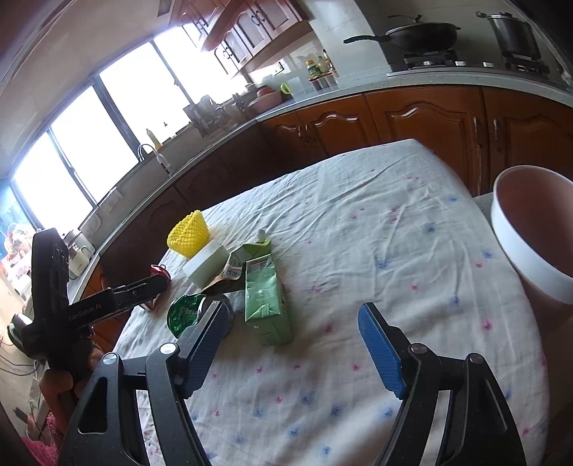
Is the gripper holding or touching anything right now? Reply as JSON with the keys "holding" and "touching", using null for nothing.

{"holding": null, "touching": null}

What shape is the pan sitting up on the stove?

The pan is round, with a long straight handle sticking out to one side.

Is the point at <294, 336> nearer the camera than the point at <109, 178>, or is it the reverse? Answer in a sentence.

The nearer one is the point at <294, 336>.

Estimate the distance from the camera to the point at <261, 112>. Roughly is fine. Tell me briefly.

Somewhere near 1550 millimetres.

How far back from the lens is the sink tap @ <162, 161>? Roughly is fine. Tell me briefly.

Looks like 1349 millimetres.

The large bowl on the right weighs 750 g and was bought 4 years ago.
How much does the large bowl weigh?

750 g

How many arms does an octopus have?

Eight arms

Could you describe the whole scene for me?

This is a kitchen seen at a tilt, with a table covered by a pale cloth dotted with small flowers. A group of small items, including a green one standing upright, sits on the cloth near black gripper fingers, and another black gripper reaches in from the left. Behind them are brown wooden cupboards, a counter with a stove and bright windows.

